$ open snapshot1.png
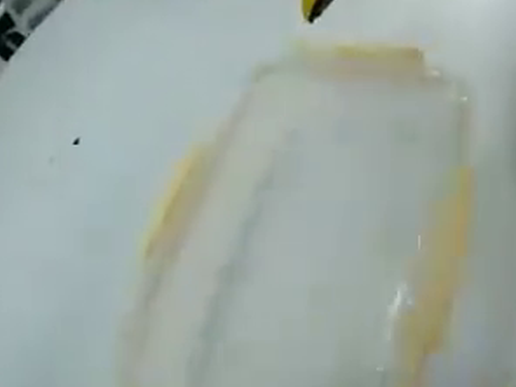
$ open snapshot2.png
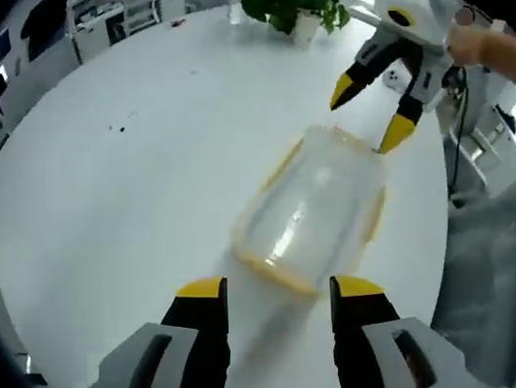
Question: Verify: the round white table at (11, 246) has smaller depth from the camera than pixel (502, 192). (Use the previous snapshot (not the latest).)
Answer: No

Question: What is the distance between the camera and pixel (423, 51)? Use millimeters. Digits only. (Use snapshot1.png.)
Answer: 244

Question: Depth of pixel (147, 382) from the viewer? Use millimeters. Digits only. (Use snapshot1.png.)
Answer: 194

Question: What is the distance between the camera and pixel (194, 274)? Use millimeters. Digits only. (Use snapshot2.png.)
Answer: 206

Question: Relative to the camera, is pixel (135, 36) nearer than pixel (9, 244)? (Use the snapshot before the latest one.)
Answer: No

